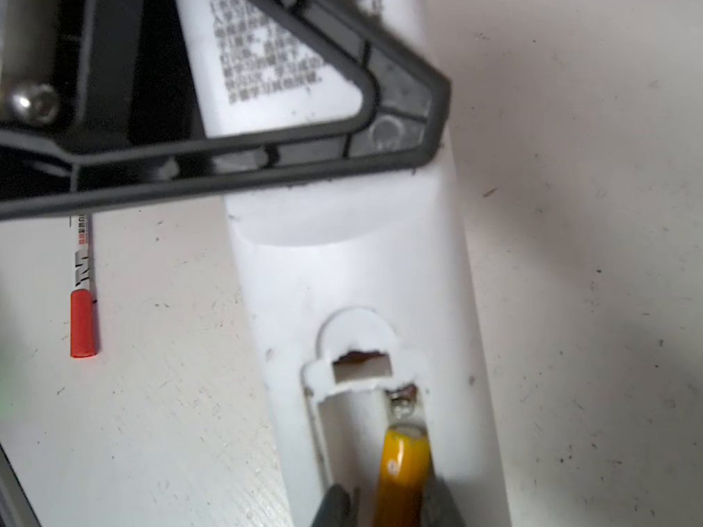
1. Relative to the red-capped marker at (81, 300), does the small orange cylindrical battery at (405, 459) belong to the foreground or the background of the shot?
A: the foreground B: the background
A
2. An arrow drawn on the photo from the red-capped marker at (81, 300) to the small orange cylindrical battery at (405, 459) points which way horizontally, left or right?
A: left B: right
B
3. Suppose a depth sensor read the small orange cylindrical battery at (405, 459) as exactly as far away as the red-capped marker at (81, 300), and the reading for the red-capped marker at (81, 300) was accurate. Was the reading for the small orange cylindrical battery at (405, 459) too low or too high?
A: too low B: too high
B
